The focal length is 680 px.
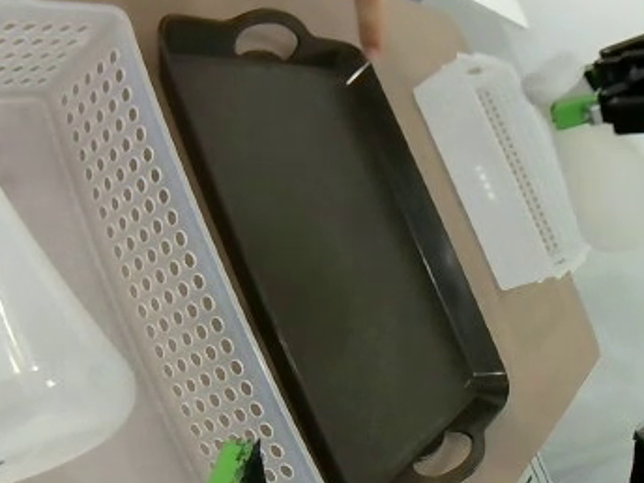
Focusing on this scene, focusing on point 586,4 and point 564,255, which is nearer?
point 564,255

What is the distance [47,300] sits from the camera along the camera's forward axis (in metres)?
0.270

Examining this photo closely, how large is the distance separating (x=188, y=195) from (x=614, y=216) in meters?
0.365

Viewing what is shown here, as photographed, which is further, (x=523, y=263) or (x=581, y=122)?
(x=523, y=263)

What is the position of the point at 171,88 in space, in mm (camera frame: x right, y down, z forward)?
(-107, -105, 458)

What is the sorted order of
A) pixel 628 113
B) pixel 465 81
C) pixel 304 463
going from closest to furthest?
pixel 304 463 → pixel 628 113 → pixel 465 81

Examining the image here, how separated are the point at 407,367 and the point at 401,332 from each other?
32 millimetres

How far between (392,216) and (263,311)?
231mm

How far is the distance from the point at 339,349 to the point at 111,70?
263mm

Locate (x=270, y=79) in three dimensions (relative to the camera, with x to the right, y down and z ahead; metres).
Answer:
(-0.046, -0.137, 0.569)

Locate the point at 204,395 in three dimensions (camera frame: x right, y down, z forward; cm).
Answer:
(-6.5, 8.4, 36.3)

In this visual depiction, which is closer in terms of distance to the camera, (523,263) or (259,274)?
(259,274)

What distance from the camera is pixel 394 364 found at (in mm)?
548

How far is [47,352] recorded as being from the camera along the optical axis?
253mm

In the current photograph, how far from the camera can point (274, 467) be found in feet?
1.130

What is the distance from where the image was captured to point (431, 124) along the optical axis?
2.559 ft

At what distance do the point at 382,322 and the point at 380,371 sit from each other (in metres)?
0.044

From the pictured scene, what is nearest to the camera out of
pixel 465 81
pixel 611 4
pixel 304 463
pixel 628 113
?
pixel 304 463

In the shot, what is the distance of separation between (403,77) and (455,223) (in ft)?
0.613

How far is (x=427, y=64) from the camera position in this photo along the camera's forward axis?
0.864 m

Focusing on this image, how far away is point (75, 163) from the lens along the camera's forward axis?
380 millimetres

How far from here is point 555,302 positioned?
0.905 meters

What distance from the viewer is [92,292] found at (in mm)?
365
